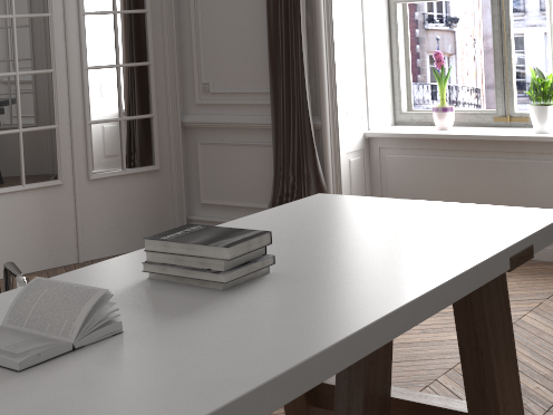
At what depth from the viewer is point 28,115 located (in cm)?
565

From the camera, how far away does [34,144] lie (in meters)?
5.70

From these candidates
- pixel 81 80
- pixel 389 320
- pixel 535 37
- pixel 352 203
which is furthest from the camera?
pixel 535 37

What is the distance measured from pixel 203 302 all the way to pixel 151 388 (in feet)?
1.73

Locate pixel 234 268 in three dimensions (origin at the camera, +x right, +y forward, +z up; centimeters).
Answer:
(-10, 239, -14)

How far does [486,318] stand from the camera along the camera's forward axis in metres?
2.82

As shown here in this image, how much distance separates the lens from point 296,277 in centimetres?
247

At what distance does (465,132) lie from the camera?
582cm

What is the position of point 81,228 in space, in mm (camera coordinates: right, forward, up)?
(-1177, 5978, -129)

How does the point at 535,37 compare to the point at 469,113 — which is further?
the point at 535,37

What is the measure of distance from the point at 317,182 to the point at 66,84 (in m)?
1.60

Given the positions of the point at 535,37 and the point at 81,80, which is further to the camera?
the point at 535,37

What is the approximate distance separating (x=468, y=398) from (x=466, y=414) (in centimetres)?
10

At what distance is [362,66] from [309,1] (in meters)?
0.54

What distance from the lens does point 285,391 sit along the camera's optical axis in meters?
1.83

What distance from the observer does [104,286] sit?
2448mm

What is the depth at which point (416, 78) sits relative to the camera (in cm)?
906

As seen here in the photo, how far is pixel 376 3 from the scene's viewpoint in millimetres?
6090

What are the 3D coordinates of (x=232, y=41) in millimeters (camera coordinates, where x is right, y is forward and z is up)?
(-270, 6119, 1031)

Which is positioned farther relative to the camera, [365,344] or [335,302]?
[335,302]

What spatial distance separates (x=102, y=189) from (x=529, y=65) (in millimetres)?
4346

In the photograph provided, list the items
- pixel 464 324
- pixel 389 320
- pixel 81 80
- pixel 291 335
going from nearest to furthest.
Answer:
pixel 291 335 → pixel 389 320 → pixel 464 324 → pixel 81 80

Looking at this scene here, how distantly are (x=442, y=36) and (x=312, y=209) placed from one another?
5948 mm
